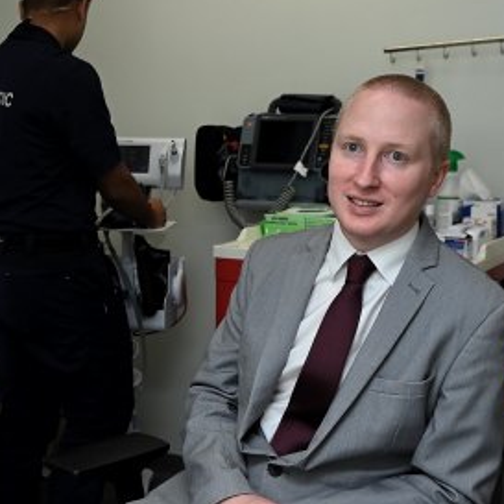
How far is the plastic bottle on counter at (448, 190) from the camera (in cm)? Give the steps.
Edges: (461, 152), (439, 230)
Physical size ≈ 22.0 cm
Size in pixels = √((461 − 439)² + (230 − 152)²) = 81 px
Focal length ≈ 930 px
Depth = focal length × physical size ÷ size in pixels = 930 × 22.0 ÷ 81 = 252.6 cm
